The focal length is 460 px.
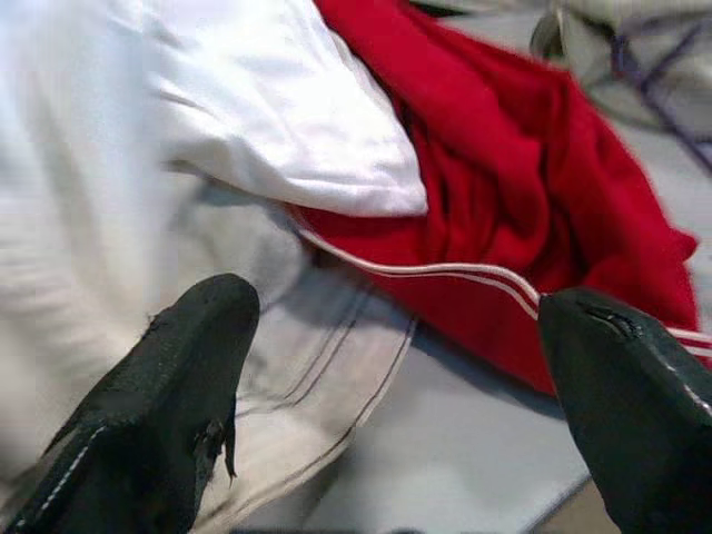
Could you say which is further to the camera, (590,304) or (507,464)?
(507,464)

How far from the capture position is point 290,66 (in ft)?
0.632

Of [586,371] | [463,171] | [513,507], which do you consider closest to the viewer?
[586,371]

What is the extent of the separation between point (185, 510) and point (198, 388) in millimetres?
18

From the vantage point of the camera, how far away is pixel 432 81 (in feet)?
0.713

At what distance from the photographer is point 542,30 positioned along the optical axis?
0.553m

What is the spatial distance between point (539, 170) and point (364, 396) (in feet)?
0.408

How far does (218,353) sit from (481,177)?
0.498 ft

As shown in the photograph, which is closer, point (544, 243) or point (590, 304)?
point (590, 304)

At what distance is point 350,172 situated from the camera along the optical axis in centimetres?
16.2

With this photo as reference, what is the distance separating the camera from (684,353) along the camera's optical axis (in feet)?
0.218

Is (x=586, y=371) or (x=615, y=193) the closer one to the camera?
(x=586, y=371)

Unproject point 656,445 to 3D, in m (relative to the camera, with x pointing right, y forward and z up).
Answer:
(0.042, 0.063, -0.025)

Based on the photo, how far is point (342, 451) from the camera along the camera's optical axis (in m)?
0.156

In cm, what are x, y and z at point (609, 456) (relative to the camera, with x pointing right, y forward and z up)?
(4.2, 7.4, -3.1)

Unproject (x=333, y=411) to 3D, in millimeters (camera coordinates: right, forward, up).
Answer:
(-9, 167, -53)

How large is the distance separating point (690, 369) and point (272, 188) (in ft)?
0.362

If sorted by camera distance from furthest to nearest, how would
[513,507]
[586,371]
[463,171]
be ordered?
1. [463,171]
2. [513,507]
3. [586,371]

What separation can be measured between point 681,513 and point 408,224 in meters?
0.149

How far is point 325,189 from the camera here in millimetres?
150

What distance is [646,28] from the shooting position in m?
0.414

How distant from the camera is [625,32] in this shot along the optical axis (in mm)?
432

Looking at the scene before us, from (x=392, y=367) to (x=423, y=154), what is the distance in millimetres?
98
